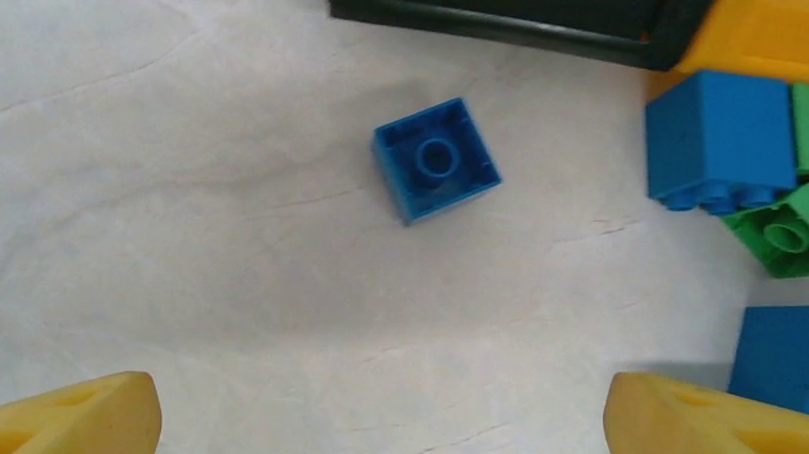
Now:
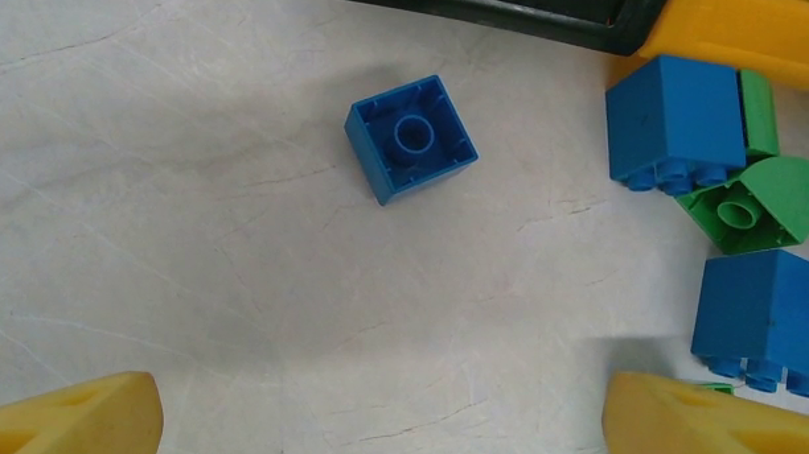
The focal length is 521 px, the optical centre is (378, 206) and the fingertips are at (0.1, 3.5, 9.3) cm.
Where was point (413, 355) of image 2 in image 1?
[435, 375]
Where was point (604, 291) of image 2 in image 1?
[638, 314]
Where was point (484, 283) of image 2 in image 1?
[510, 304]
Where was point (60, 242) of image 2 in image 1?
[104, 260]
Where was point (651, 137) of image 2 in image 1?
[690, 156]
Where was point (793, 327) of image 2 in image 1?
out of view
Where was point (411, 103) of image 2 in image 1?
[436, 125]
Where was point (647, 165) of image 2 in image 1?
[685, 185]
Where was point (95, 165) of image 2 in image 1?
[135, 188]
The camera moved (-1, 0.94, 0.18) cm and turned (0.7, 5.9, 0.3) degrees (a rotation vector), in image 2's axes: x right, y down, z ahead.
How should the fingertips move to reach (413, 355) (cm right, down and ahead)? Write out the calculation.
Match in image 1: (435, 375)
Lens distortion: small
Corrected for the turn = (435, 375) rotated by (-0.7, -5.9, -0.3) degrees = (382, 381)
Parallax in x = 382 − 413 = -31 px
Pixels from centre = 382 − 378 = 4 px
Depth = (focal length × move right − pixels from centre × move ahead) ÷ parallax = (521 × (-1) − 4 × 0.18) ÷ (-31) = (-521 − 0.72) ÷ (-31) = -521.72 ÷ (-31) = 16.8 cm
Right of the camera = (x − centre x) × depth ÷ focal length = (413 − 378) × 16.8 ÷ 521 = 1.1 cm
Down from the camera = (y − centre y) × depth ÷ focal length = (355 − 206) × 16.8 ÷ 521 = 4.8 cm
From the fingertips = (right, down, depth) − fingertips = (1.1, 4.8, 16.8) − (0.1, 3.5, 9.3) = (1.0, 1.3, 7.5) cm
Between the fingers? no
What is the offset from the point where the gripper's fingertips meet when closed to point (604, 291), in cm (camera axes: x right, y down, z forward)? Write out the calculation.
Match in image 1: (638, 314)
Lens distortion: small
Corrected for the turn = (638, 314) rotated by (-0.7, -5.9, -0.3) degrees = (575, 315)
Parallax in x = 575 − 604 = -29 px
Pixels from centre = 575 − 378 = 197 px
Depth = (focal length × move right − pixels from centre × move ahead) ÷ parallax = (521 × (-1) − 197 × 0.18) ÷ (-29) = (-521 − 35.46) ÷ (-29) = -556.46 ÷ (-29) = 19.2 cm
Right of the camera = (x − centre x) × depth ÷ focal length = (604 − 378) × 19.2 ÷ 521 = 8.3 cm
Down from the camera = (y − centre y) × depth ÷ focal length = (291 − 206) × 19.2 ÷ 521 = 3.1 cm
From the fingertips = (right, down, depth) − fingertips = (8.3, 3.1, 19.2) − (0.1, 3.5, 9.3) = (8.2, -0.4, 9.9) cm
Between the fingers? no
